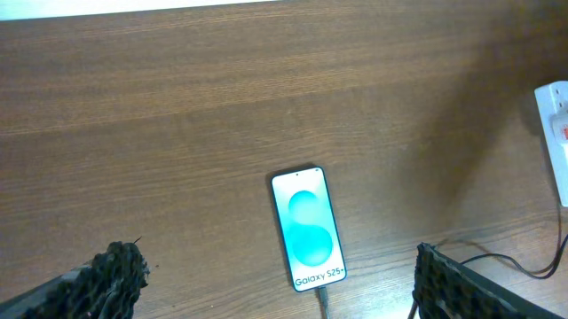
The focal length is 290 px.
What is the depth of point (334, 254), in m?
0.39
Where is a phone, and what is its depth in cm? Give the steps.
Position in the image: (316, 262)
Endpoints: (296, 171), (321, 284)
Span in pixels = √((321 - 296)² + (284 - 171)²) = 116 px
Real span ≈ 15.5 cm
Distance = focal length · real span / span in pixels = 290 · 15.5 / 116 = 38.8 cm
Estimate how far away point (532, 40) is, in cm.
50.1
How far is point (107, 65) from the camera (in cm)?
37.3
